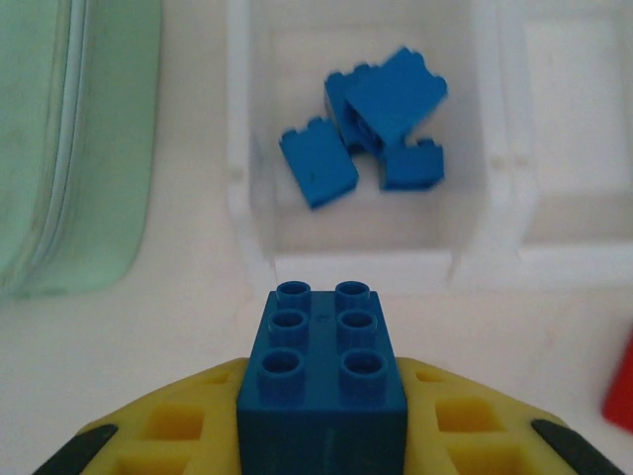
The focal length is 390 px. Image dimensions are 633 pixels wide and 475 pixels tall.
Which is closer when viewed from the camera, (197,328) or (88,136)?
(88,136)

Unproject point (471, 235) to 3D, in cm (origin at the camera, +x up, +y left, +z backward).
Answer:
(0.1, -7.2, -18.2)

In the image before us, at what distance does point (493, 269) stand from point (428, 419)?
5.78 inches

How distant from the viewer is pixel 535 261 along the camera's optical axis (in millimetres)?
193

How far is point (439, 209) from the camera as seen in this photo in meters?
0.235

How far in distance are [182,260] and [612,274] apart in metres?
0.242

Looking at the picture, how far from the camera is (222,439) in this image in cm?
5.9

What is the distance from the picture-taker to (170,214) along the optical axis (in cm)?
24.5

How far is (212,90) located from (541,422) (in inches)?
9.76

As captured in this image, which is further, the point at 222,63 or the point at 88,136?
the point at 222,63

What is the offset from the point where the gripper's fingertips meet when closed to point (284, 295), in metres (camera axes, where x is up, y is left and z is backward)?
(0.020, 0.010, -0.006)

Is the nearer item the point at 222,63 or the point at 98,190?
the point at 98,190

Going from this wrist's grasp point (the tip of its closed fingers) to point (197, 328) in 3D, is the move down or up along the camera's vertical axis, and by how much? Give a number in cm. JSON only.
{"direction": "down", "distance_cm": 2.1}

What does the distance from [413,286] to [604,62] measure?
0.631 ft

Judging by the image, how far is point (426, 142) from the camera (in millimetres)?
211

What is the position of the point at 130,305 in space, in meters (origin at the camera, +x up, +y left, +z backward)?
(-0.043, 0.116, -0.241)

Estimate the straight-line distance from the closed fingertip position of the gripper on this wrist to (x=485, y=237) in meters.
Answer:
0.117

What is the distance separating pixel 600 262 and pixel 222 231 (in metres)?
0.209

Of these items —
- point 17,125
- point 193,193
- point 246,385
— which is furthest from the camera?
point 193,193

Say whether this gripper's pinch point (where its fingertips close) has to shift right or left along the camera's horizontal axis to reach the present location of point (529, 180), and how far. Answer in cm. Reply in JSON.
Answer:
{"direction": "right", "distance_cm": 8.7}

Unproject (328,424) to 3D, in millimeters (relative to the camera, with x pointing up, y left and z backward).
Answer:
(-31, -2, -65)

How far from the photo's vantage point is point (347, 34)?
249 mm

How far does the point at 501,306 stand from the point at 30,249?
0.244 m

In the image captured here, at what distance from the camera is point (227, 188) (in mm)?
166

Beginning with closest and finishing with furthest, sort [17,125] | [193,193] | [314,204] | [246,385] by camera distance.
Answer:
[246,385] < [17,125] < [314,204] < [193,193]

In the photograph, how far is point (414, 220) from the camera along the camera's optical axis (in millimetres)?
238

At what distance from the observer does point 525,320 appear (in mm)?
233
